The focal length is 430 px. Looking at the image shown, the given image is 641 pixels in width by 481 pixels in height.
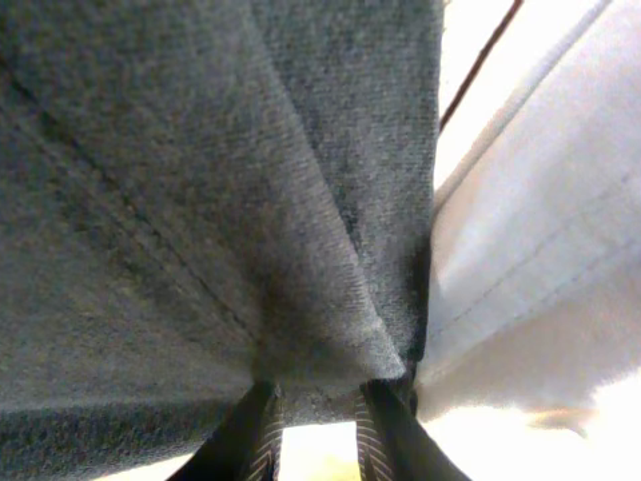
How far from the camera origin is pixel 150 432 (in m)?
0.10

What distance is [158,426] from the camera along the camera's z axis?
3.83 inches

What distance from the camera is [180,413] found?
98mm

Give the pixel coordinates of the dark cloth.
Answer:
(322, 361)

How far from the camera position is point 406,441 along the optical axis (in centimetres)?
6.4
